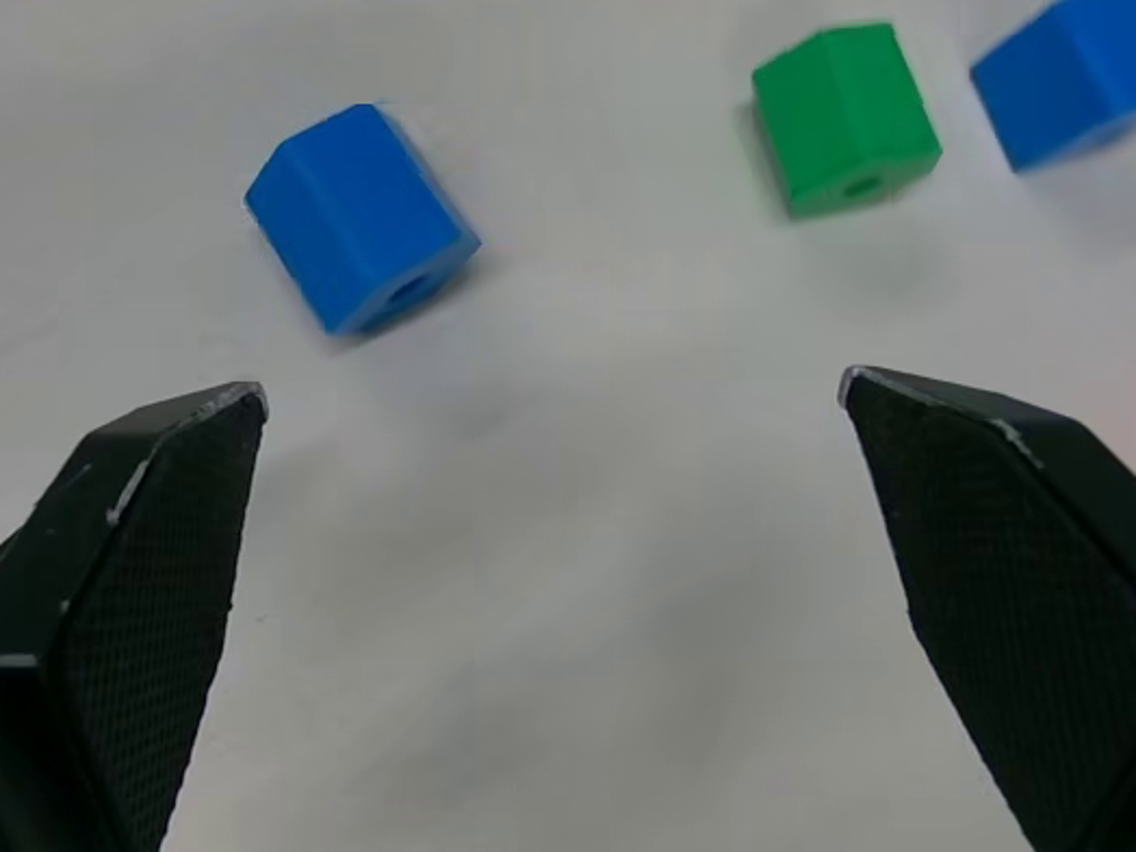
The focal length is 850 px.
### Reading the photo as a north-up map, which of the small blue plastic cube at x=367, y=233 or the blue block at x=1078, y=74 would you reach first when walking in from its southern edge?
the small blue plastic cube

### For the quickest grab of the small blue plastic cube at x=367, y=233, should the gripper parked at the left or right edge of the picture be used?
left

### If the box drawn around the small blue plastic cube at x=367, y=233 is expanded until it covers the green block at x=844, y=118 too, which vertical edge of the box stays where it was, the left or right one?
left

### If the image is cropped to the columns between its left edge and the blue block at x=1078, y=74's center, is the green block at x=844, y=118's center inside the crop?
yes

